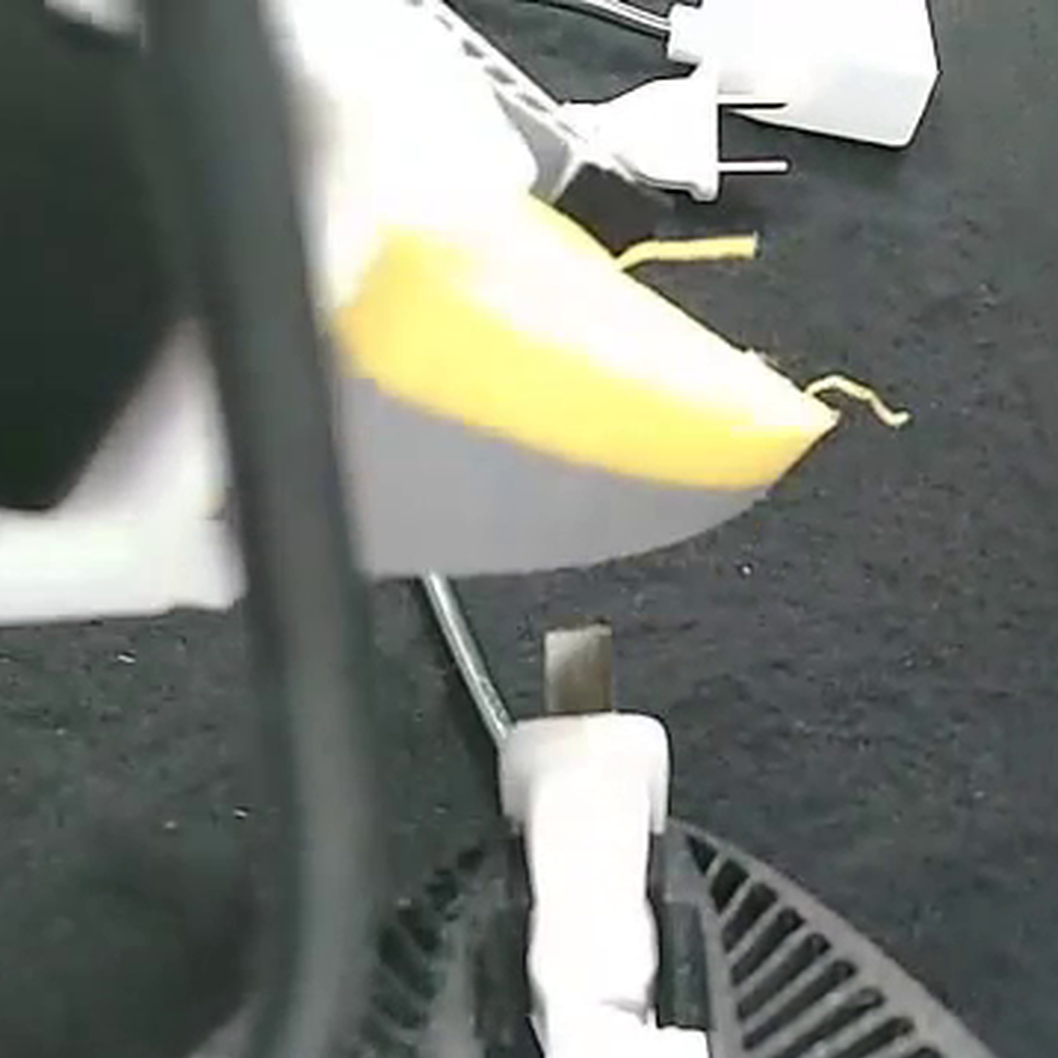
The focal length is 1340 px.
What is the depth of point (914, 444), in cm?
25.6
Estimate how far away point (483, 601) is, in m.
0.216
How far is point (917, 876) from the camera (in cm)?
21.1
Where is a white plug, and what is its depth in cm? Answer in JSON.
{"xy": [657, 131], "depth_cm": 26.1}
